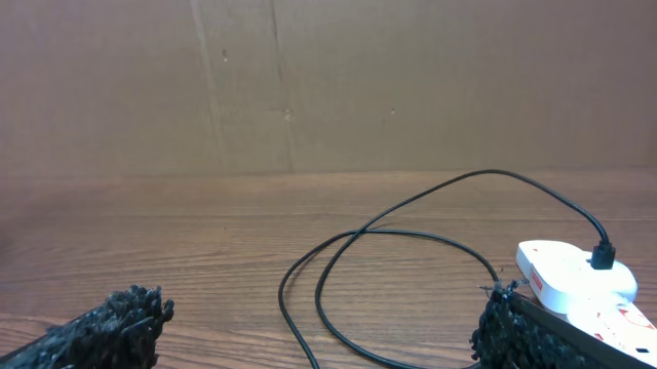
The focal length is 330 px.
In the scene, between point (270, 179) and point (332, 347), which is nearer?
point (332, 347)

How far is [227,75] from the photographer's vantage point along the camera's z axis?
23.84 inches

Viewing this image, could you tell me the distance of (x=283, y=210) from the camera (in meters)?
0.527

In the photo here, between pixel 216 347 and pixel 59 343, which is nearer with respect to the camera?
pixel 59 343

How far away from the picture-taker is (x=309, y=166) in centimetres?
65.3

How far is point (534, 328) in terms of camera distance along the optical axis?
7.3 centimetres

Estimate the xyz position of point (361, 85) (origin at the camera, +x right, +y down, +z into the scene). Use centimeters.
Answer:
(6.3, -16.9, 57.7)

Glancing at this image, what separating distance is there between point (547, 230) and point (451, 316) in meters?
0.209

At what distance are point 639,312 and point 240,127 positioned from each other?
600mm

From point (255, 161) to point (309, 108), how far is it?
0.156m

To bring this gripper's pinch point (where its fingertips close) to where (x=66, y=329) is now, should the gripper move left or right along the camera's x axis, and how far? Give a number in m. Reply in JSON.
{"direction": "left", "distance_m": 0.051}

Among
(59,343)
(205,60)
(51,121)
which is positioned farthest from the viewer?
(51,121)

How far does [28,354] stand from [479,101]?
61.2cm

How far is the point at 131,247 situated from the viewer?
46.9cm

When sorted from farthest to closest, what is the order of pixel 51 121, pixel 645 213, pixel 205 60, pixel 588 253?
pixel 51 121
pixel 205 60
pixel 645 213
pixel 588 253

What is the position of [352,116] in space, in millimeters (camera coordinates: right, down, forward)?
(49, -120, 601)

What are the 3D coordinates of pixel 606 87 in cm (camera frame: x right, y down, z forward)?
(44.2, -15.1, 51.9)

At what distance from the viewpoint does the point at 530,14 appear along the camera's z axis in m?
0.497

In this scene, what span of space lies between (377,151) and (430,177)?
107 mm

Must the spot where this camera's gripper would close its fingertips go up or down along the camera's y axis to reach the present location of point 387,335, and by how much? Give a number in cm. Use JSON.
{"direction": "down", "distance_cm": 10.5}

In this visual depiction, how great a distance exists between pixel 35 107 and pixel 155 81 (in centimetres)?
29.2

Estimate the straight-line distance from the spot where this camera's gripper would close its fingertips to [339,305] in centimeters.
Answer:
26.1

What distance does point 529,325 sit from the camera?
0.075 meters

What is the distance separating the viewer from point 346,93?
58.7 cm

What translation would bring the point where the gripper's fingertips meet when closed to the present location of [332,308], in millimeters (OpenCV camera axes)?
(7, 92, 243)

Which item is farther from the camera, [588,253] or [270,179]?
[270,179]

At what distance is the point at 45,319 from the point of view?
0.356 m
